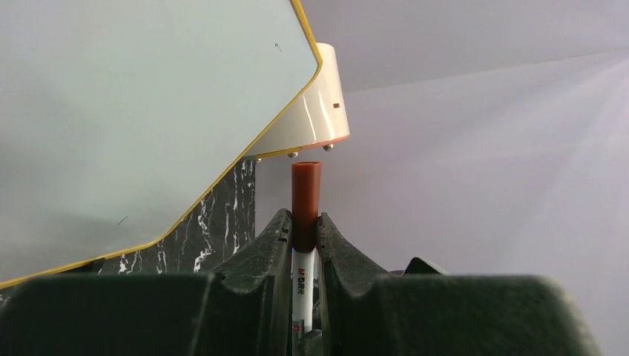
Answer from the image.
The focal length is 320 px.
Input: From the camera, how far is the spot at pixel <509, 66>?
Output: 77.6 cm.
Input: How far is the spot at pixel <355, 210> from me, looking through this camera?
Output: 76.2 cm.
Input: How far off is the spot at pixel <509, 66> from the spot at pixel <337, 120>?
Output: 52.0 cm.
